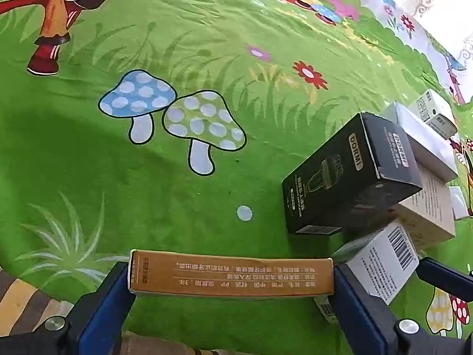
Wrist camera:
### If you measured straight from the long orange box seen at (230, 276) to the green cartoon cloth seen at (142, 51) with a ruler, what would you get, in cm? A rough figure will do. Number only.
19

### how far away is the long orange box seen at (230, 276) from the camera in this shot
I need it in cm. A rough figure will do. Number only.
10

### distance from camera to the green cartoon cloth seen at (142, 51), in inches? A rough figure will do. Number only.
8

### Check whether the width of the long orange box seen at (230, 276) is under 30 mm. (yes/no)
Yes.

